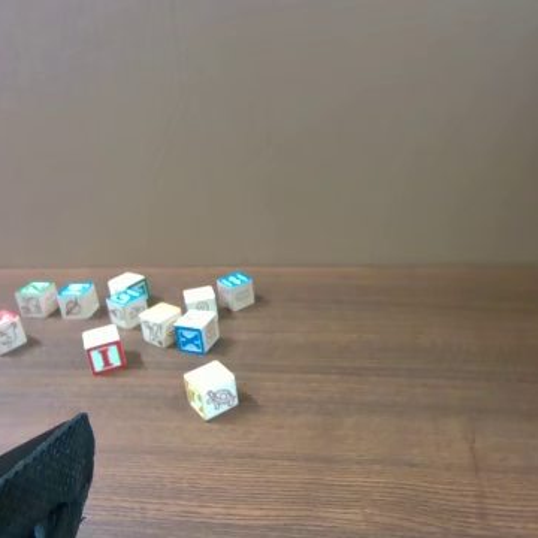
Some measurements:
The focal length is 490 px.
* **the cream cube at <160, 316> horizontal side vs hand:** left
* **axial distance tip to the cream cube at <160, 316>:** 33.7 cm
